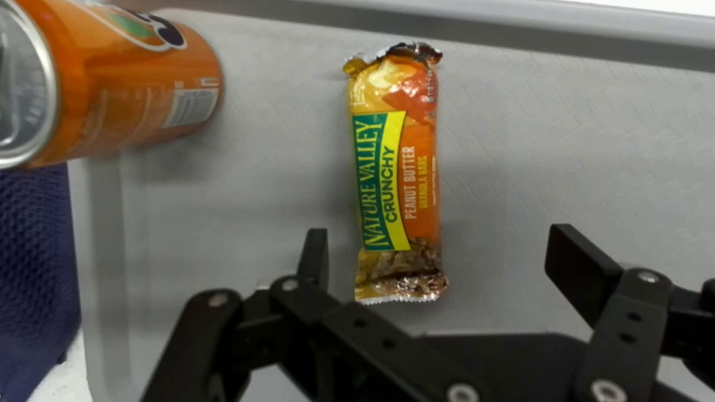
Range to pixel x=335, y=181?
21.8 cm
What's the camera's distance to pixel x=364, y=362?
8.2 cm
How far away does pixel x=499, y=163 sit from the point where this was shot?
20.6 cm
